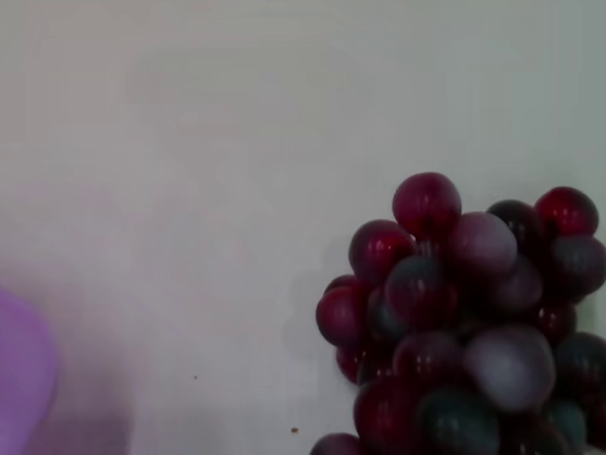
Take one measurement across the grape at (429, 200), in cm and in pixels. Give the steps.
True size ≈ 1.8 cm
Endpoints: (406, 228), (448, 179)
Size in pixels = √((448 − 406)² + (228 − 179)²) = 65 px
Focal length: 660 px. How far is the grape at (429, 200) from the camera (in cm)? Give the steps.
Depth = focal length × true size ÷ size in pixels = 660 × 1.8 ÷ 65 = 18.3 cm
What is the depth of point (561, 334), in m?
0.180
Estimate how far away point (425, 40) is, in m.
0.285
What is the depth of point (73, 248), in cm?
27.1
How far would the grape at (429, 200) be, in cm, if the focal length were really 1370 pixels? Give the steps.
Depth = focal length × true size ÷ size in pixels = 1370 × 1.8 ÷ 65 = 37.9 cm
